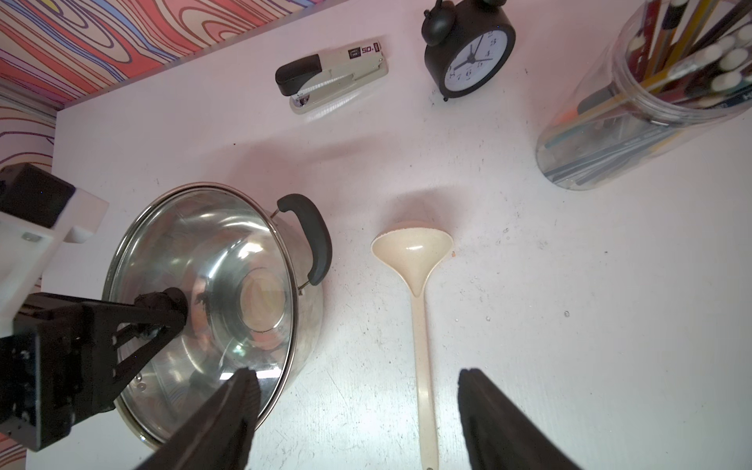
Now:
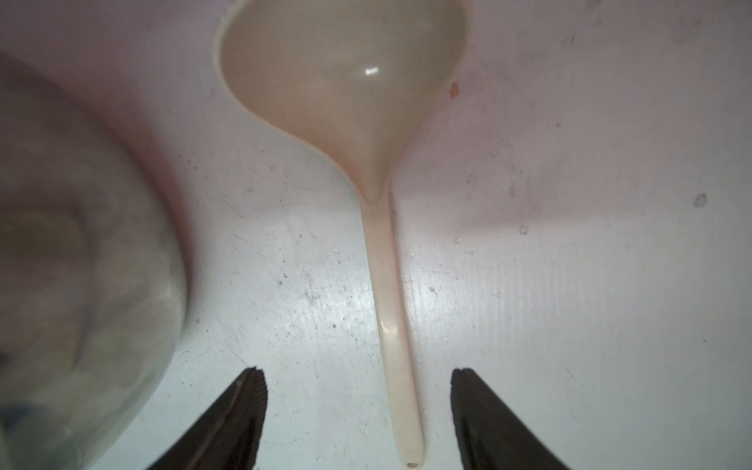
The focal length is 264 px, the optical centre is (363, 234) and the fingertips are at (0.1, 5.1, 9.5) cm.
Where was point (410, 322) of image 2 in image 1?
[432, 364]
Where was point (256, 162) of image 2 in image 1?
[364, 271]
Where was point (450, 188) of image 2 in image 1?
[452, 294]
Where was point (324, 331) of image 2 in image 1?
[383, 365]
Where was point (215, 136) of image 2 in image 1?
[348, 258]
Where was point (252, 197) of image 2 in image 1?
[359, 287]
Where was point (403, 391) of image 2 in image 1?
[426, 410]
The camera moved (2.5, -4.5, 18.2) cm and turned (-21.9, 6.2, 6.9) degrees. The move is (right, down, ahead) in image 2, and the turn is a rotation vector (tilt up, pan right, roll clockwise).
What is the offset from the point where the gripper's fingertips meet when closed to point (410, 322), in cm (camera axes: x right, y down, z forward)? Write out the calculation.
Same point in image 1: (432, 364)
Lens distortion: small, but non-square pixels can throw off triangulation
Estimated depth ≈ 16.9 cm
Right of the camera ≈ 3.1 cm
Down from the camera ≈ 5.3 cm
From the fingertips = (right, down, depth) − fingertips = (3.1, 5.3, 16.9) − (0.1, 5.1, 9.5) = (3.0, 0.2, 7.4) cm
Between the fingers? no
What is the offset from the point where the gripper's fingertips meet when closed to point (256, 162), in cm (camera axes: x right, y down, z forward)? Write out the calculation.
Same point in image 1: (364, 271)
Lens distortion: small
With the camera's turn undone = (364, 271) rotated by (21.9, -6.2, -6.9) degrees = (333, 170)
Parallax in x = 333 − 256 = 77 px
Pixels from centre = 333 − 363 = -30 px
Depth = (focal length × move right − pixels from centre × move ahead) ÷ parallax = (264 × 2.5 − (-30) × 18.2) ÷ 77 = (660 − (-546)) ÷ 77 = 1206 ÷ 77 = 15.7 cm
Right of the camera ≈ -6.3 cm
Down from the camera ≈ -4.0 cm
From the fingertips = (right, down, depth) − fingertips = (-6.3, -4.0, 15.7) − (0.1, 5.1, 9.5) = (-6.4, -9.1, 6.2) cm
Between the fingers? no
